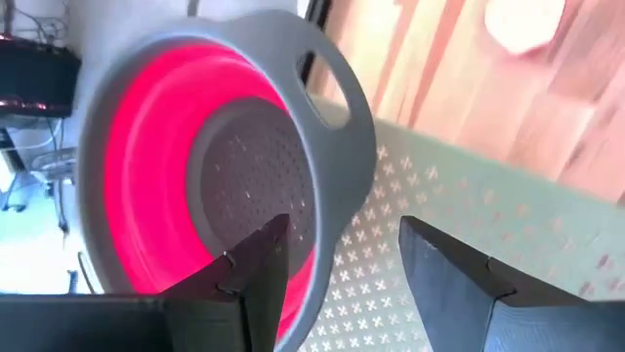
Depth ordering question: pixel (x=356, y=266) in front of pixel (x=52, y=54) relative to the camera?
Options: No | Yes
Yes
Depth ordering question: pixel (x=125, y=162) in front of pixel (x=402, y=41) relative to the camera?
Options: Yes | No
Yes
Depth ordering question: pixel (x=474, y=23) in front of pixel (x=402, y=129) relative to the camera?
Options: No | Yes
No
